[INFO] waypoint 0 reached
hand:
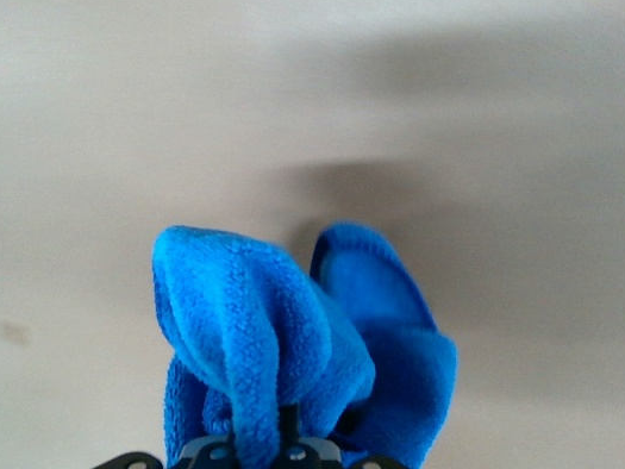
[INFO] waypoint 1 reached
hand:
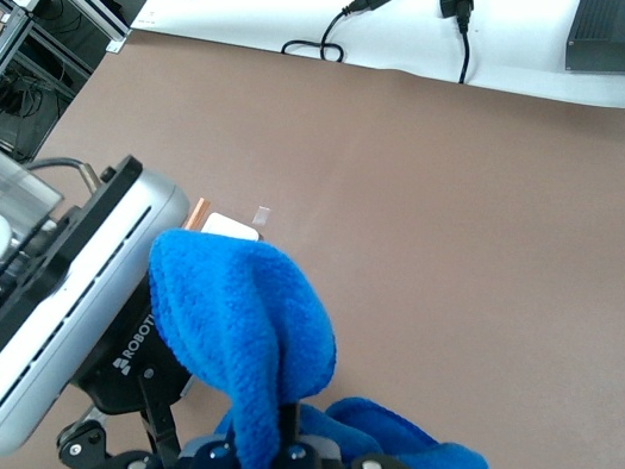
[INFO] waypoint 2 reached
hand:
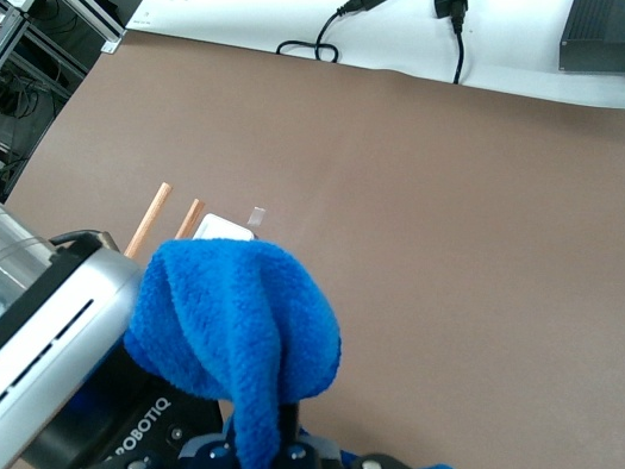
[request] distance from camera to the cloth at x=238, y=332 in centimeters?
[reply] Its depth is about 11.7 centimetres.
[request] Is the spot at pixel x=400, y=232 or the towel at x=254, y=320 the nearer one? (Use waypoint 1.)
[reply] The nearer one is the towel at x=254, y=320.
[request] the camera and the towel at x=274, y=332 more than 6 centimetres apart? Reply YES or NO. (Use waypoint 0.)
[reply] YES
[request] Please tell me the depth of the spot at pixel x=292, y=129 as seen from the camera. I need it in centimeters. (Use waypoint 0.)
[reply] Close to 28.7 centimetres.
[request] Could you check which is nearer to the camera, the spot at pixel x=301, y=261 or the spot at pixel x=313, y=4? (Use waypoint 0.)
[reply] the spot at pixel x=313, y=4
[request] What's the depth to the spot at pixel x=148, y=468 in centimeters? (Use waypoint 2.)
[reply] It's 10.7 centimetres away.
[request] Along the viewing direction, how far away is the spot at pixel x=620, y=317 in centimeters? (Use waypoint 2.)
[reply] I'd say 46.1 centimetres.
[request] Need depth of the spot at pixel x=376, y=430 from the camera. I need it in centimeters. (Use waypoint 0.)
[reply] About 16.5 centimetres from the camera.
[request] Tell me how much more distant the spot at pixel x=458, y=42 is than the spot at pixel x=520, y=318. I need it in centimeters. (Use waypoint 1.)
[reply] My estimate is 17.6 centimetres.
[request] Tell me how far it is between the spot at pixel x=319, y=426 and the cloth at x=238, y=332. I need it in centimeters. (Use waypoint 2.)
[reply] That's roughly 47.6 centimetres.
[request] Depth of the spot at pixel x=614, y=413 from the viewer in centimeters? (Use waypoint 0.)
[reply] 31.7 centimetres, roughly.
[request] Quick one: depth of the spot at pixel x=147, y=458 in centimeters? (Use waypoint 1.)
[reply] About 11.2 centimetres.
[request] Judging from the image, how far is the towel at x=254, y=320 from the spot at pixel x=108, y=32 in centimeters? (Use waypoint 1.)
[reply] Somewhere around 117.2 centimetres.
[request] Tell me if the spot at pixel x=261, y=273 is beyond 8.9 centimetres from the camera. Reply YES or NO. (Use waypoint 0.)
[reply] YES
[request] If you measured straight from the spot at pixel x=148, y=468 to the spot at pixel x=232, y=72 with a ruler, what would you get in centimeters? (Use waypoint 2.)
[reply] Around 85.0 centimetres.
